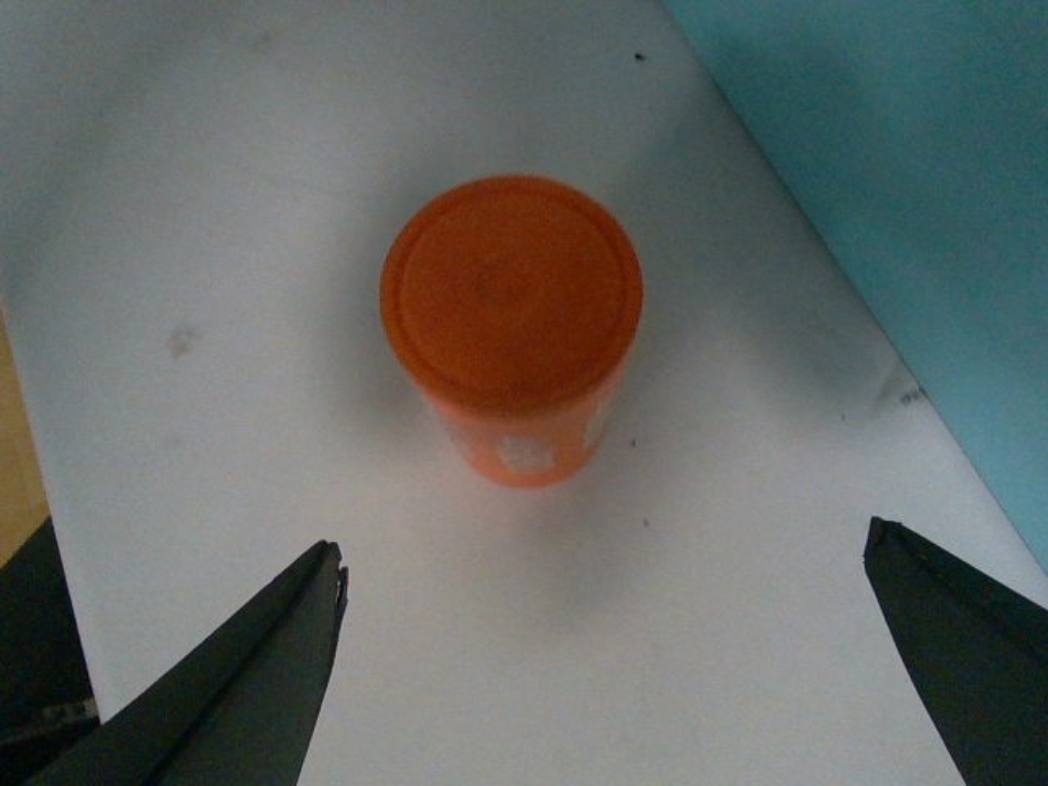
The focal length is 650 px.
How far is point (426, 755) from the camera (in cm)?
16.6
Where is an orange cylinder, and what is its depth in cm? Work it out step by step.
Location: (511, 298)
Edges: (382, 283), (622, 364)
Span in pixels = √((622 - 382)² + (364 - 283)²) = 253 px
Real span ≈ 4.8 cm
Distance from the camera = focal length × real span / span in pixels = 650 × 4.8 / 253 = 12.3 cm
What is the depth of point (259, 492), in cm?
18.6
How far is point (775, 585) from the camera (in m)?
0.178
